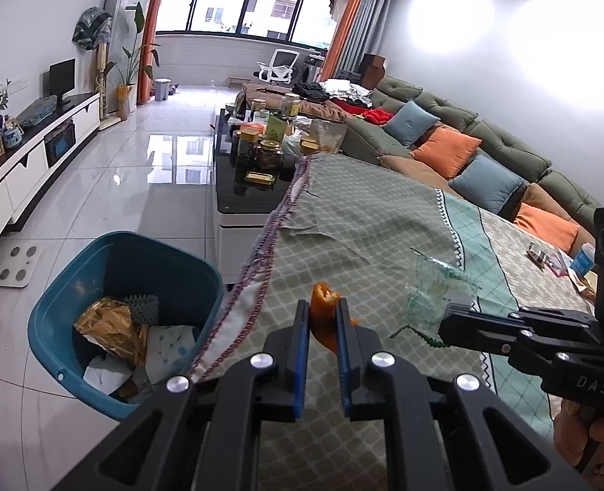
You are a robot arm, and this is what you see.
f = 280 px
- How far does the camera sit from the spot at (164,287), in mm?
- 311mm.
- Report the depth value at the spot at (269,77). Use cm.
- 329.7cm.
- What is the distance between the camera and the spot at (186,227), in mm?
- 1281mm.
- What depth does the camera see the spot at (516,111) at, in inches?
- 55.5in.
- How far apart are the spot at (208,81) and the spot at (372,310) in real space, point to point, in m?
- 4.577m.
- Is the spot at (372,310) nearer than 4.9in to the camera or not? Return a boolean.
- False
